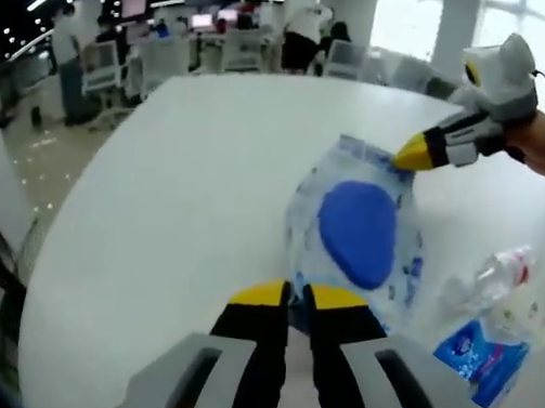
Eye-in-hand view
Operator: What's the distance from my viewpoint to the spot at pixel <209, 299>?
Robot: 7.0 inches.
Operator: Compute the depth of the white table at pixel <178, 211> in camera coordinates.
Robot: 9.8 inches.
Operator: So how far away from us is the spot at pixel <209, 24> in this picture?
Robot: 87.4 inches.
